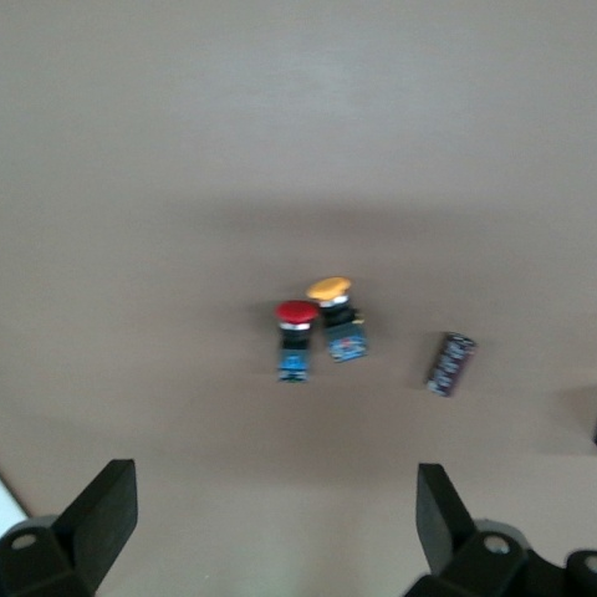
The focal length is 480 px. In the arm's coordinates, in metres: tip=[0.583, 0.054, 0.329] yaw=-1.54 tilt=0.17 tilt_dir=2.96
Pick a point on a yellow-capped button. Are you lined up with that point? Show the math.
Yellow-capped button: at (327, 289)
Where the gripper would land: (310, 268)
Error right in the image ~ 0.018 m
Error up in the image ~ -0.015 m
Image right, in the arm's axes = (cos(yaw), sin(yaw)) = (cos(-1.54), sin(-1.54)) = (0.031, -1.000)
Image up, in the arm's axes = (-sin(yaw), cos(yaw)) = (1.000, 0.031)
Move = error right * image right + error up * image up = 0.018 * (0.031, -1.000) + (-0.015) * (1.000, 0.031) = (-0.014, -0.018) m
Target = tip + move = (0.583, 0.054) + (-0.014, -0.018) = (0.569, 0.036) m
Distance to move = sqrt((-0.014)**2 + (-0.018)**2) = 0.023 m
Lined up (within 0.02 m)? 0.023 >= 0.02, so no
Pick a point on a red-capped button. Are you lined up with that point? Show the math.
Red-capped button: at (294, 311)
Where the gripper would land: (310, 268)
Error right in the image ~ -0.015 m
Error up in the image ~ -0.037 m
Image right, in the arm's axes = (cos(yaw), sin(yaw)) = (cos(-1.54), sin(-1.54)) = (0.031, -1.000)
Image up, in the arm's axes = (-sin(yaw), cos(yaw)) = (1.000, 0.031)
Move = error right * image right + error up * image up = -0.015 * (0.031, -1.000) + (-0.037) * (1.000, 0.031) = (-0.037, 0.014) m
Target = tip + move = (0.583, 0.054) + (-0.037, 0.014) = (0.546, 0.068) m
Distance to move = sqrt((-0.037)**2 + 0.014**2) = 0.040 m
Lined up (within 0.02 m)? 0.040 >= 0.02, so no
